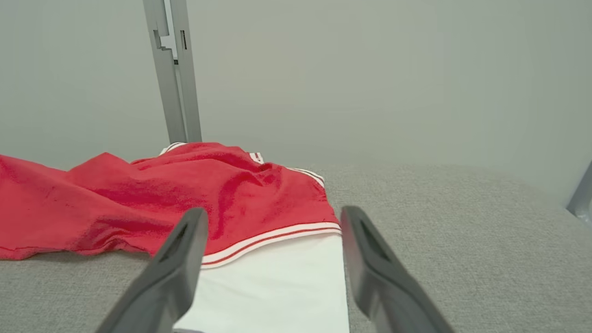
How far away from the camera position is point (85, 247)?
0.841 feet

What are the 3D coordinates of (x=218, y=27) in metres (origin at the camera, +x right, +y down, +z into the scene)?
(-0.150, -0.269, 0.659)

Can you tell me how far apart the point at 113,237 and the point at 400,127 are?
65.4cm

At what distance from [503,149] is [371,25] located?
427 millimetres

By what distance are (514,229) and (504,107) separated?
51.4 cm

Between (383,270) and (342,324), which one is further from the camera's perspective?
(342,324)

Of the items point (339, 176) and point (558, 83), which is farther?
point (558, 83)

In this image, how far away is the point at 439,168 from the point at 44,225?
18.27 inches

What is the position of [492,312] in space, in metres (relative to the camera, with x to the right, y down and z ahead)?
(0.144, 0.108, 0.254)

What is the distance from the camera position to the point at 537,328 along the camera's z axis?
0.245 meters

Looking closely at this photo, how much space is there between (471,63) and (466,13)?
3.81 inches

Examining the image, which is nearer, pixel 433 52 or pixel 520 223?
pixel 520 223

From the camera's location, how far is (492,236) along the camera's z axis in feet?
1.118

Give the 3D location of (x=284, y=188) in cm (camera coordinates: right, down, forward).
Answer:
(-1.2, 2.3, 35.1)

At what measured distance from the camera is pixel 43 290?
0.235 meters

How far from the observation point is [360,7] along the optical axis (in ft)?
2.172

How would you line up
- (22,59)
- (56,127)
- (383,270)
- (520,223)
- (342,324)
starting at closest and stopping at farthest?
(383,270), (342,324), (520,223), (22,59), (56,127)

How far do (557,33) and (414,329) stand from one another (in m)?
0.854

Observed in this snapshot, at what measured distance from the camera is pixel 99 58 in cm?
67.2

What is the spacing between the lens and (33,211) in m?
0.287

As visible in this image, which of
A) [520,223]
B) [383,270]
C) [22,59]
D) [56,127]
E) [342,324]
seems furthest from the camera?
[56,127]

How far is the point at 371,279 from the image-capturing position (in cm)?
8.2

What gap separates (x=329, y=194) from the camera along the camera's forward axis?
390 mm
